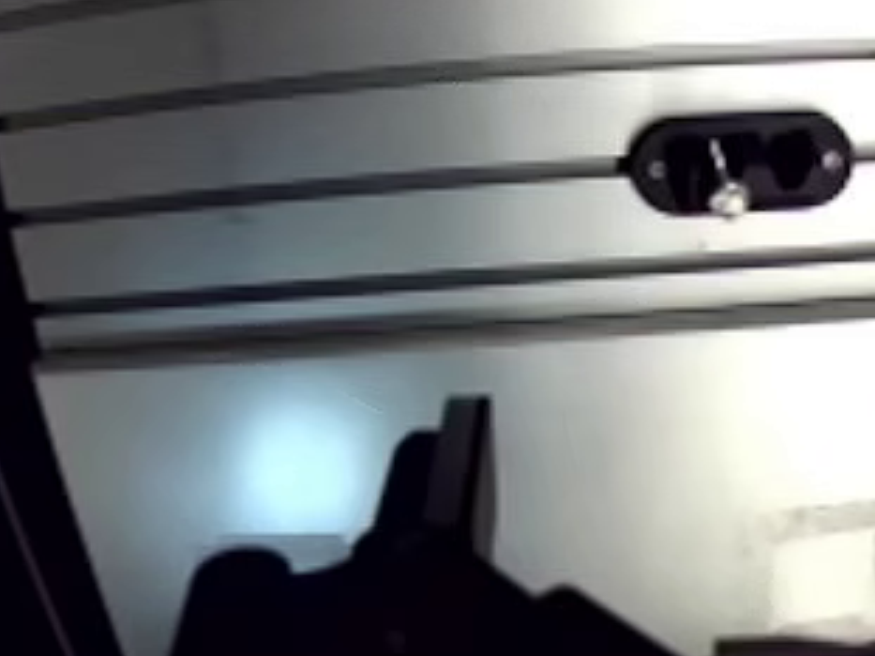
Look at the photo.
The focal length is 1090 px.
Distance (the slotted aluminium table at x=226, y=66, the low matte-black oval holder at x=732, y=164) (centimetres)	23.6
